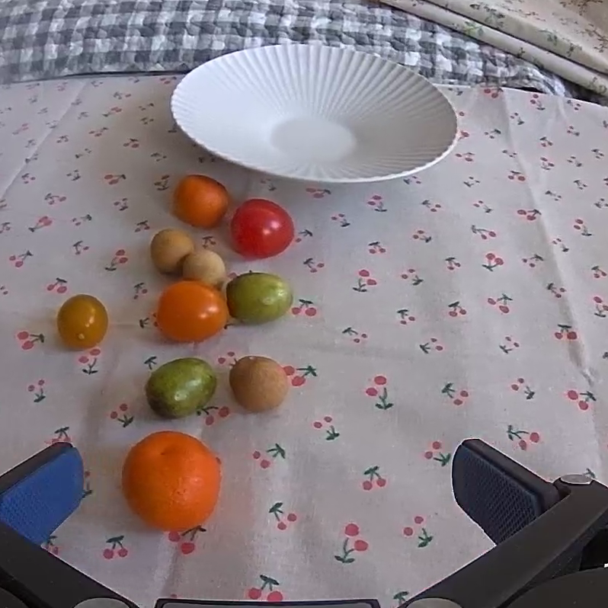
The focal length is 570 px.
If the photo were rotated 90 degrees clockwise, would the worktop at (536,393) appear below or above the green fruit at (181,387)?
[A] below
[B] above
A
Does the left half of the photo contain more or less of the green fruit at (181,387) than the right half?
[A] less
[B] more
B
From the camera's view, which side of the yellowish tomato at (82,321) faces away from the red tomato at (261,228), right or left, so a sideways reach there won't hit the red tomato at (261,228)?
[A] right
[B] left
B
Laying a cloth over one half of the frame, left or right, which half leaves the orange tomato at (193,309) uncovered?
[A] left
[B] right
B
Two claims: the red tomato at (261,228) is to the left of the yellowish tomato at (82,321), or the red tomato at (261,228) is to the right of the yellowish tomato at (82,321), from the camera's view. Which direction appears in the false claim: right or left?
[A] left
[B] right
A
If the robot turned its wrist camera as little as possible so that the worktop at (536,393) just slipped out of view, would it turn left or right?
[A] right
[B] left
B
